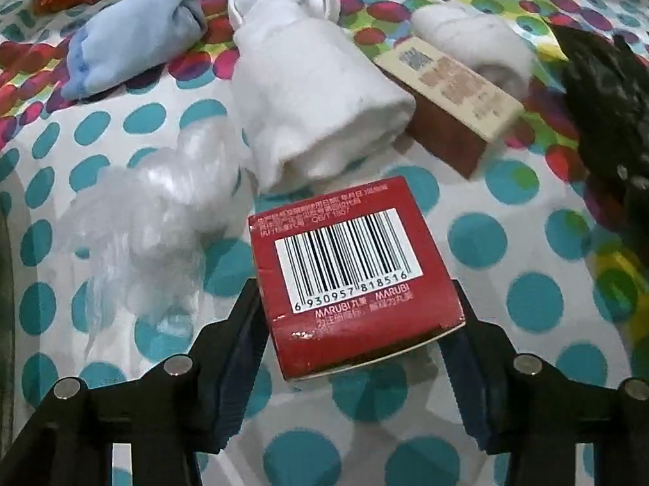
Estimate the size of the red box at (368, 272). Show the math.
True size ≈ 4.3 cm
Endpoints: (263, 303), (438, 252)
Size in the image = √((438 - 263)² + (303 - 252)²) = 182 px
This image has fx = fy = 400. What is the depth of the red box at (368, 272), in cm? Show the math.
Depth = focal length × true size / size in the image = 400 × 4.3 / 182 = 9.5 cm
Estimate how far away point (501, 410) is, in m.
0.064
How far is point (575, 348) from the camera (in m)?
0.122
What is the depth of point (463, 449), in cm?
10.5
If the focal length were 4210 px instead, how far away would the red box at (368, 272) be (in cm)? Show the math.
Depth = focal length × true size / size in the image = 4210 × 4.3 / 182 = 99.5 cm
